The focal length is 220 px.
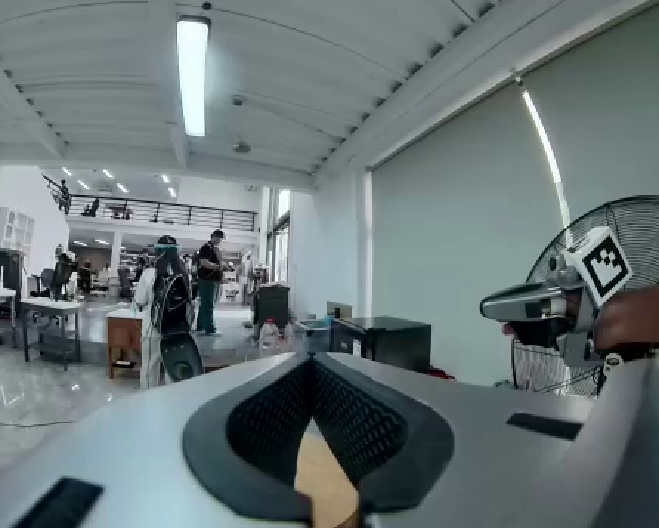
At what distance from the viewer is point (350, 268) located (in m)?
2.474

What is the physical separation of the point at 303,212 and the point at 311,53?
269.8 cm

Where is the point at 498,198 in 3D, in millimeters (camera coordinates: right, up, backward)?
(1130, 405, -1253)

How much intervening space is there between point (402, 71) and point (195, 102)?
1.697 metres

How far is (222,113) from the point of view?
1.843 metres

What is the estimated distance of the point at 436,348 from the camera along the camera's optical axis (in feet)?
5.553

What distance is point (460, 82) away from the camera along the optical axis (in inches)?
46.52

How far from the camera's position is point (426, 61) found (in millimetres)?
1295

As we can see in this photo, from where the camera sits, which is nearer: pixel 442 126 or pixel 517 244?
pixel 517 244

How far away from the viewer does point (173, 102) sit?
55.94 inches

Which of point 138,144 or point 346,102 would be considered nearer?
point 346,102

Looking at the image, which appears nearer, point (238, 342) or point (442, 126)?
point (442, 126)

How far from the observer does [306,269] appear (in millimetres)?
3611

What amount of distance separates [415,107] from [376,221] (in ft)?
3.988

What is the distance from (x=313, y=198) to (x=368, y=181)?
1207mm

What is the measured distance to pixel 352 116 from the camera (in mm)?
2017

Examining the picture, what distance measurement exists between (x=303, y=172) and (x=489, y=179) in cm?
268.3

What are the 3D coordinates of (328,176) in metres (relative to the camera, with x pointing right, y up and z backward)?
(-0.003, 1.232, -3.000)

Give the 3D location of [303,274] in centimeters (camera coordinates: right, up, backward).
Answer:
(-43.5, -17.8, -375.0)

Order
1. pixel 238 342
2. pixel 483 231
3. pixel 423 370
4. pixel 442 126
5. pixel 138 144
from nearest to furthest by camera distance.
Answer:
1. pixel 423 370
2. pixel 483 231
3. pixel 442 126
4. pixel 138 144
5. pixel 238 342

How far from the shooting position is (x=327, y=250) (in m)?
3.012

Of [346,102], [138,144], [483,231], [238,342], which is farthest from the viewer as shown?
[238,342]

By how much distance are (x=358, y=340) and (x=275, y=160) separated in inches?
110.44
